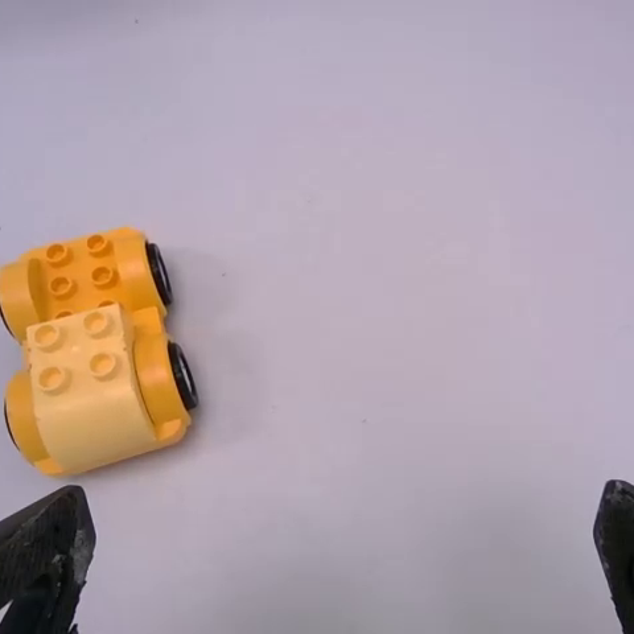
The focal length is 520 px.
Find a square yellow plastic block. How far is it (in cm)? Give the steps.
Pixel: (93, 422)
Opposite edges: (71, 316), (104, 464)
Apparent size = √((104 - 71)² + (464 - 316)²) = 152 px
Physical size ≈ 5.2 cm
Depth = focal length × physical size / apparent size = 520 × 5.2 / 152 = 17.8 cm
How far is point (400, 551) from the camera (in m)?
0.188
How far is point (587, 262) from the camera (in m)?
0.248
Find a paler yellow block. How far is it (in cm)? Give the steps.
Pixel: (105, 392)
Opposite edges: (75, 313), (116, 460)
Apparent size = √((116 - 75)² + (460 - 313)²) = 153 px
Physical size ≈ 5.3 cm
Depth = focal length × physical size / apparent size = 520 × 5.3 / 153 = 18.0 cm
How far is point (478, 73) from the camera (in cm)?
30.3
